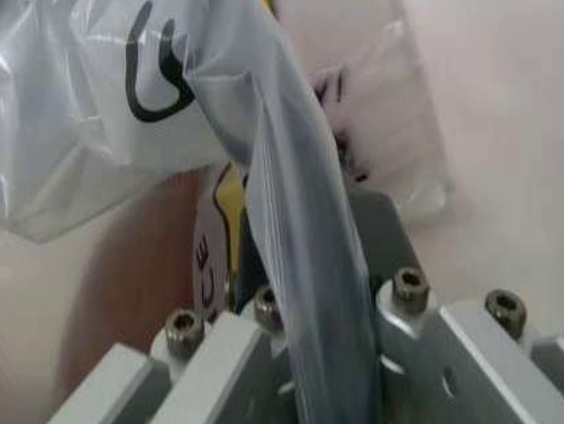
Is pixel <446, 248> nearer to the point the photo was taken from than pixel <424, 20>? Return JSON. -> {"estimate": false}
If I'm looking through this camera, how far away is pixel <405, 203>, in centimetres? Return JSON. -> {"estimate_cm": 39.6}
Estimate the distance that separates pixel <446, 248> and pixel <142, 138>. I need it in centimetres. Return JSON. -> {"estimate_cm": 36.1}
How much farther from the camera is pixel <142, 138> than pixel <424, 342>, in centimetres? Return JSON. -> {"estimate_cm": 2.3}
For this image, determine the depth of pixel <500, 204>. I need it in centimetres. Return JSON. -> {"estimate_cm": 38.1}
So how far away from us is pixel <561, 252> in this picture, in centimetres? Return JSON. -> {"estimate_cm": 38.4}
